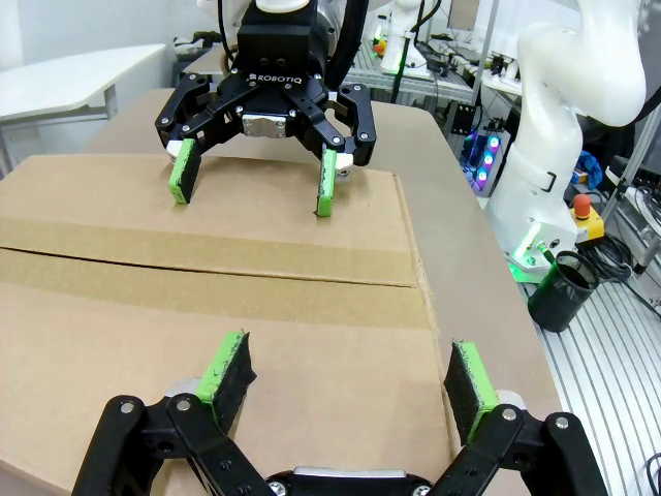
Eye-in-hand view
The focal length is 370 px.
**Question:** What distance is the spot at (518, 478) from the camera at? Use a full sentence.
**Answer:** The depth of the spot at (518, 478) is 21.2 cm.

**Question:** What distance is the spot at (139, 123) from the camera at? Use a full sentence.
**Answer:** The depth of the spot at (139, 123) is 56.5 cm.

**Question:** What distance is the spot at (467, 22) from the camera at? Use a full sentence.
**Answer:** The depth of the spot at (467, 22) is 186.2 cm.

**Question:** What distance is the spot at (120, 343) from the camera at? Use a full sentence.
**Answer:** The depth of the spot at (120, 343) is 15.0 cm.

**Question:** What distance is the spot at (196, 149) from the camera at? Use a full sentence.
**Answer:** The depth of the spot at (196, 149) is 23.4 cm.

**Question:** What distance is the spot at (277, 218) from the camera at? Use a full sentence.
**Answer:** The depth of the spot at (277, 218) is 22.7 cm.

